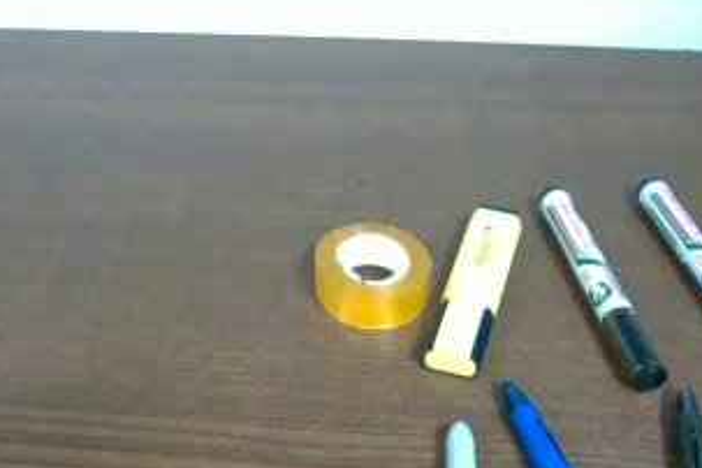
Question: Suppose a straight sweep across the picture passes the yellow tape roll located at (374, 267) and then the yellow highlighter located at (487, 249). Does it end on the right or left side?
Answer: right

Question: A tray lid slides in from the camera's right side. Which is hidden first: the yellow highlighter located at (487, 249) or the yellow tape roll located at (374, 267)?
Answer: the yellow highlighter

